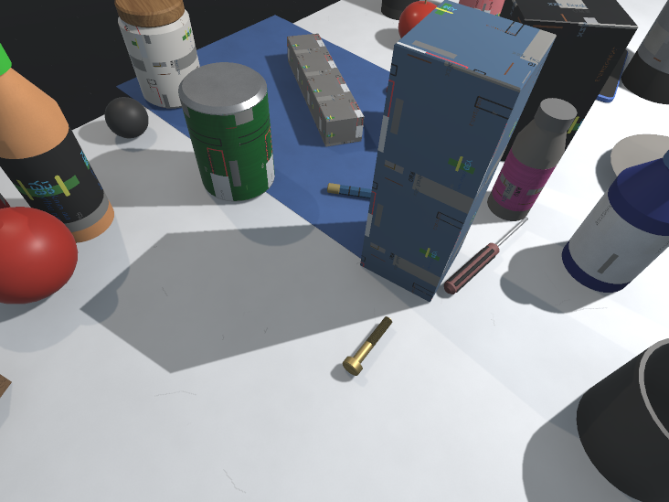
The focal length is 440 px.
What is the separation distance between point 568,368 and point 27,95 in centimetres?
45.3

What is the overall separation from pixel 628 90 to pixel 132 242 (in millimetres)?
662

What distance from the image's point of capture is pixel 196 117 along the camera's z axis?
362 millimetres

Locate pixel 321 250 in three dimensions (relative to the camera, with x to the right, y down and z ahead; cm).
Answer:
(-1.2, -0.1, 40.9)

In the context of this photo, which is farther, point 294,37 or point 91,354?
point 294,37

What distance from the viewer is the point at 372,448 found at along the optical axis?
0.306 meters

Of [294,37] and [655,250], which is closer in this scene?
[655,250]

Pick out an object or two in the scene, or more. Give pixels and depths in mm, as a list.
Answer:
- jar (157, 40): 456 mm
- ball (126, 117): 460 mm
- bottle (37, 146): 323 mm

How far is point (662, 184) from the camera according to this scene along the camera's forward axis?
12.36 inches

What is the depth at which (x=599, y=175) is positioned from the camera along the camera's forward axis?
49.0 centimetres

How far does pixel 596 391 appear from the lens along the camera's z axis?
31.1 cm

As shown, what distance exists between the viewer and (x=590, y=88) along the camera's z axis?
0.420 m

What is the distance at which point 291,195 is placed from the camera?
449 millimetres

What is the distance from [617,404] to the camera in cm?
27.8

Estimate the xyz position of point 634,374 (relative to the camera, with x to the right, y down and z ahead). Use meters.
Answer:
(0.187, 0.077, 0.268)

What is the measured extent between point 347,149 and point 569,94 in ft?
0.759

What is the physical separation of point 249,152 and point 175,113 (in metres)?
0.184
